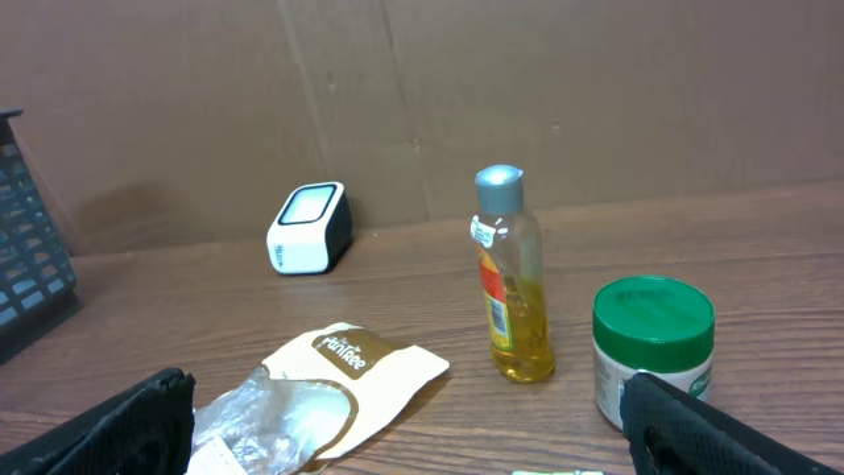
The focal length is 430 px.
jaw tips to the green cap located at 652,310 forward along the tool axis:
0.141 metres
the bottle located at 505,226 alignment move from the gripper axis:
0.057 metres to the right and 0.042 metres down
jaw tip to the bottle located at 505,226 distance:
0.204 metres
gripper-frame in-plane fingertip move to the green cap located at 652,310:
0.138 metres to the right and 0.074 metres down
